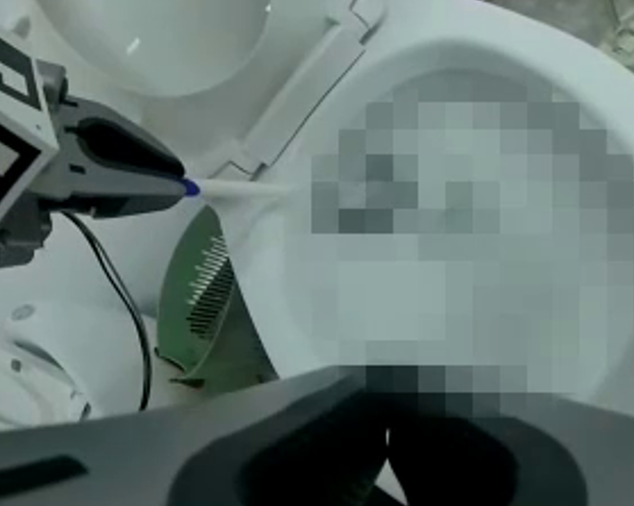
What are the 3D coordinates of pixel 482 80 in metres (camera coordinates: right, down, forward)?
(0.152, -0.162, 0.271)

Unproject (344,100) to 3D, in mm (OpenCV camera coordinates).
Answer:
(26, -168, 357)

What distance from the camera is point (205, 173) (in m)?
0.394

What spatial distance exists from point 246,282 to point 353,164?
0.642 ft

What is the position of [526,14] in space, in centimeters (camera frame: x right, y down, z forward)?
(48.9, -57.7, 60.6)

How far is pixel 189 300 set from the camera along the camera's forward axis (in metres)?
0.839

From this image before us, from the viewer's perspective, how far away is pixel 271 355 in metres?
0.294

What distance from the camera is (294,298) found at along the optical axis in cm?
33.1

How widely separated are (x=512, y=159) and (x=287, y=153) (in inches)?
9.94

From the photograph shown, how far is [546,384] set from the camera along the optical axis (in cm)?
24.1

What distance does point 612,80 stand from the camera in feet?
0.460

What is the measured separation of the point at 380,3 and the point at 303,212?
0.257 meters

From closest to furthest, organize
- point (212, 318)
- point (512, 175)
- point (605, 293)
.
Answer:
point (605, 293), point (512, 175), point (212, 318)

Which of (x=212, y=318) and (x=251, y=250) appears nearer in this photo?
(x=251, y=250)

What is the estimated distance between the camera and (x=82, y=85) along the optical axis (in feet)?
1.044

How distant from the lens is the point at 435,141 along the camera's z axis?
39.2cm

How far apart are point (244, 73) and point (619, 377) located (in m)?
0.426

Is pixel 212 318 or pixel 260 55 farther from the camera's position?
pixel 212 318

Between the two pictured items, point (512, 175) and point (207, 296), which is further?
point (207, 296)

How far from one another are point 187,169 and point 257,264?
0.142m

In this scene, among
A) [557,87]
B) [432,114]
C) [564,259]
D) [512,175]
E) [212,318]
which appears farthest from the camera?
[212,318]

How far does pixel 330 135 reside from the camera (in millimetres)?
380

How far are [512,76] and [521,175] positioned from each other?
4.88 inches
